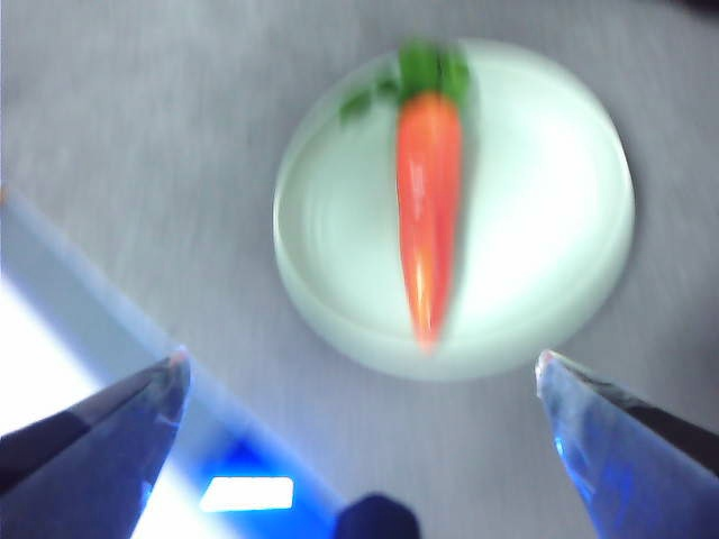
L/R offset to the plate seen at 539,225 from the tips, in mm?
98 mm right

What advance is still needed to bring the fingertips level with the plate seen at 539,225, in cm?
About 16.2 cm

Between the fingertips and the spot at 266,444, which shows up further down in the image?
The spot at 266,444

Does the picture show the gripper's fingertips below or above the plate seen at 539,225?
Below

